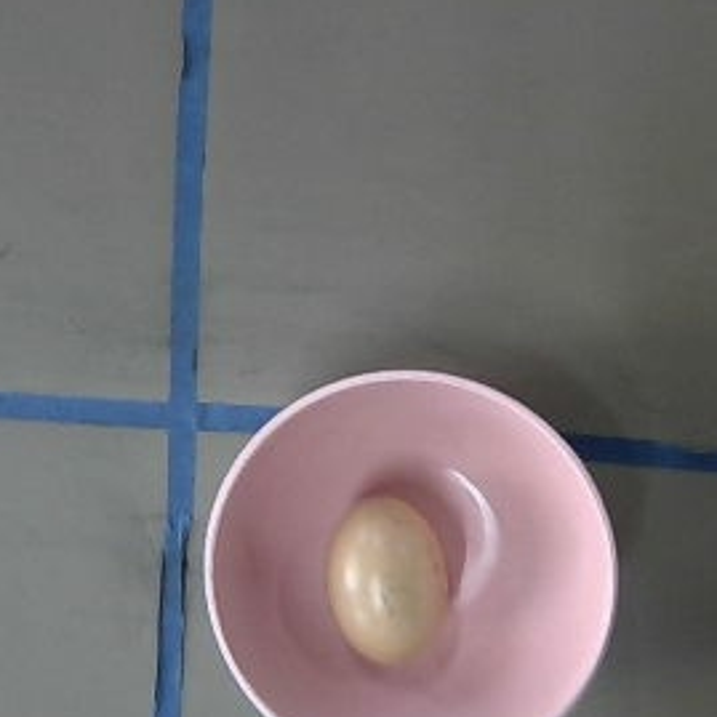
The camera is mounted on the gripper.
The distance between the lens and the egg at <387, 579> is 45 cm.
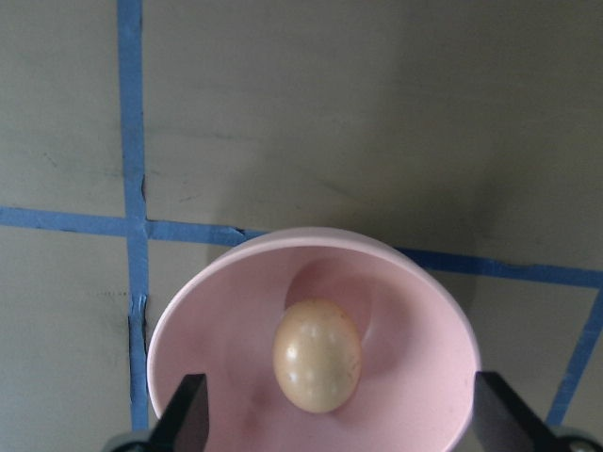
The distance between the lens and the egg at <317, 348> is 19 cm.
